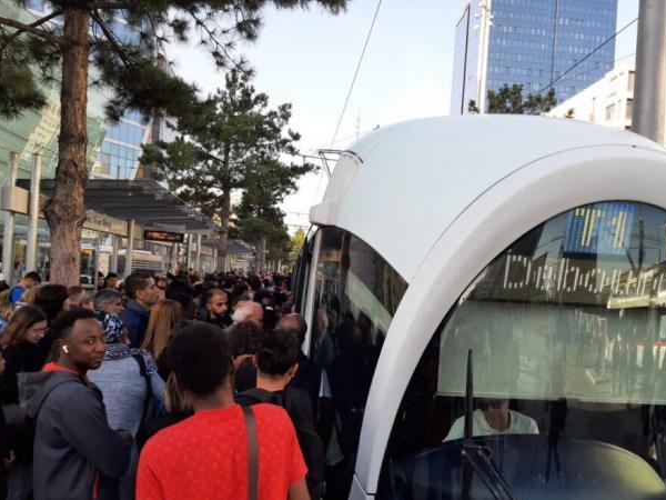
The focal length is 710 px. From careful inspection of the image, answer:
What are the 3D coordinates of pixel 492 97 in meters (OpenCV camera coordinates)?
(4.72, -4.52, 20.76)

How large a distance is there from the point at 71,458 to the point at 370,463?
1.24 meters

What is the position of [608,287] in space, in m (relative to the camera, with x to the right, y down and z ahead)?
(1.12, 0.15, 2.84)

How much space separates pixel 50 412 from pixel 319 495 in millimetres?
1146

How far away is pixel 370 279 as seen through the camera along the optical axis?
336cm

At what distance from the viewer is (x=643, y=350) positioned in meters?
2.86

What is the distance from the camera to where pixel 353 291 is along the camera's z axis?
3.66 meters

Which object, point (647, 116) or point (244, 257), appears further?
point (244, 257)

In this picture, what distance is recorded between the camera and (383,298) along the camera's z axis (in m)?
3.14

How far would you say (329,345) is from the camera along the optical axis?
4.13 m

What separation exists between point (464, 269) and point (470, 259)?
0.04 meters

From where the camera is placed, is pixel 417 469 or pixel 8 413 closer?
pixel 417 469

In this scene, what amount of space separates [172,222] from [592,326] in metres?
20.6

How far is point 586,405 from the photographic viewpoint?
279cm

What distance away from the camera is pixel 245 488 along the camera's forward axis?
2.08 meters

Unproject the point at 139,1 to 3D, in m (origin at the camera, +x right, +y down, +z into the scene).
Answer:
(-2.32, -2.97, 8.51)

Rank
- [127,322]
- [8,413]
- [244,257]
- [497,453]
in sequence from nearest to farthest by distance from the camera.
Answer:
1. [497,453]
2. [8,413]
3. [127,322]
4. [244,257]

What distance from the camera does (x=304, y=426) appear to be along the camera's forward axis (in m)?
2.84

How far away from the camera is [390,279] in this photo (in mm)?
3047

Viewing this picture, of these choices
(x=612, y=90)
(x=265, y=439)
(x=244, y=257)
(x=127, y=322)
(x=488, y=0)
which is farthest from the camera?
(x=244, y=257)

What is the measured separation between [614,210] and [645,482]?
109 centimetres

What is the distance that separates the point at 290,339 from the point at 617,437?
139 centimetres

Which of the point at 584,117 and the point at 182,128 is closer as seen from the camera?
the point at 182,128
